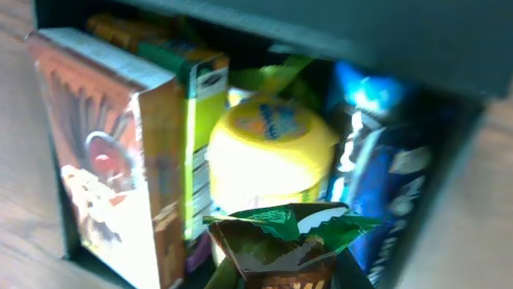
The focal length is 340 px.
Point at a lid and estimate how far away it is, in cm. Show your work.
Pixel: (272, 139)
Endpoints: (214, 128), (329, 167)
Span in the image = √((329 − 214)² + (167 − 128)²) = 121 px
Actual span ≈ 5.5 cm
Depth = focal length × actual span / span in the image = 340 × 5.5 / 121 = 15.5 cm
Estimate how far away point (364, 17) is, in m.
0.11
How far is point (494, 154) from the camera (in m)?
0.19
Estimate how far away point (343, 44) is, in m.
0.12
